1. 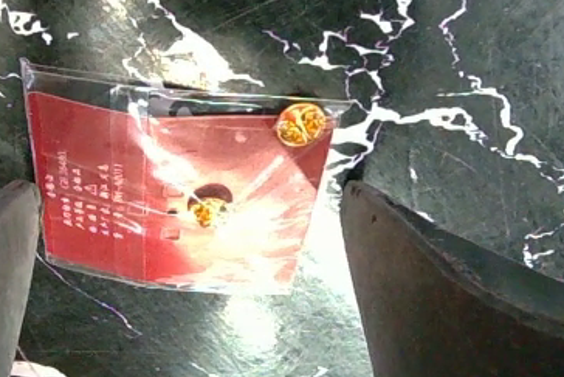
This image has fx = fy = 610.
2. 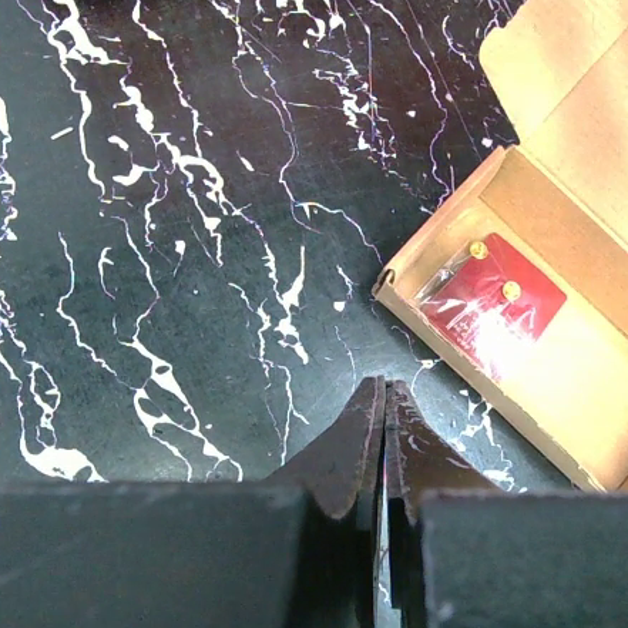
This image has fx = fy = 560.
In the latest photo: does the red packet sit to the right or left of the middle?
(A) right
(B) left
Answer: (A) right
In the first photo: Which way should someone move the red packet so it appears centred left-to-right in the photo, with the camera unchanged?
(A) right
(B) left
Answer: (A) right
